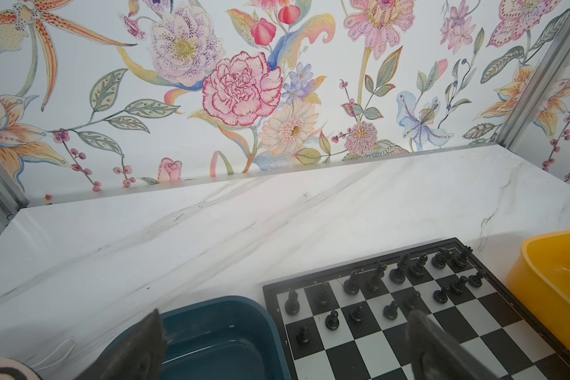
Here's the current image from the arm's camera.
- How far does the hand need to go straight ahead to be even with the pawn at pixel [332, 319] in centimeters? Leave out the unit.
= 12
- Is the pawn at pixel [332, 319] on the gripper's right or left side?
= right
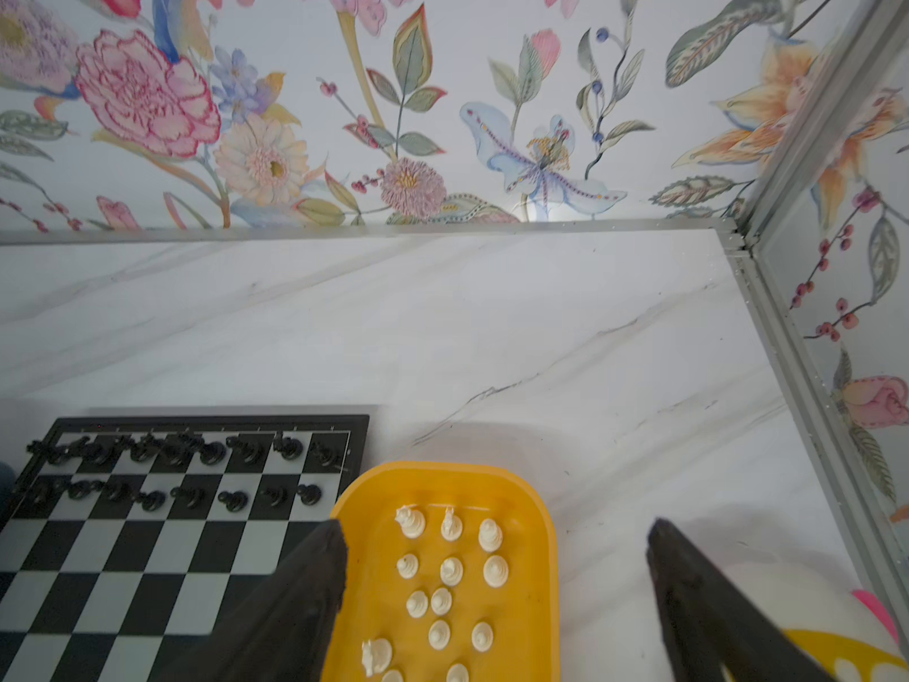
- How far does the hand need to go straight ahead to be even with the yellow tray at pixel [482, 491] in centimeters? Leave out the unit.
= 16
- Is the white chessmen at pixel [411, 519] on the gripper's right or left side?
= left
